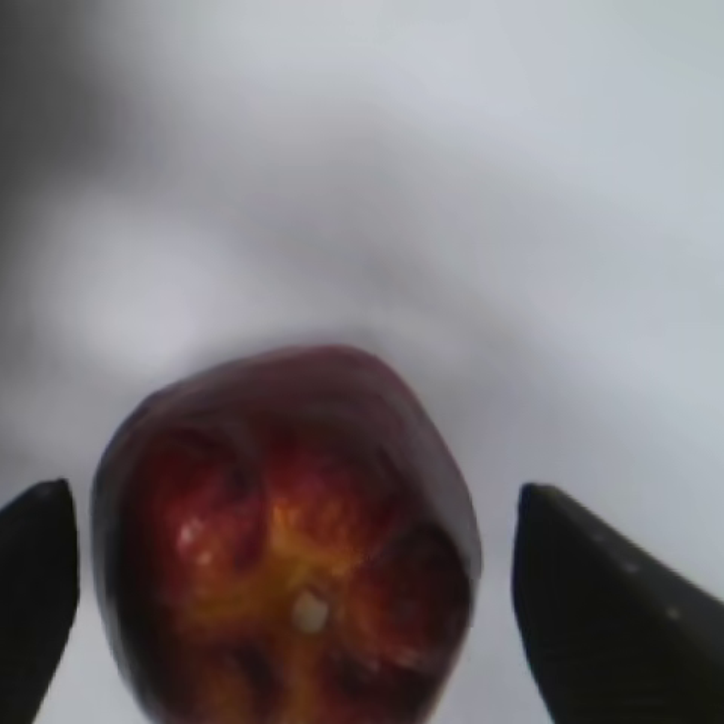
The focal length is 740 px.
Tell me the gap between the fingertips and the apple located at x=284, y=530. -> The fingertips are 2.2 cm from the apple located at x=284, y=530.
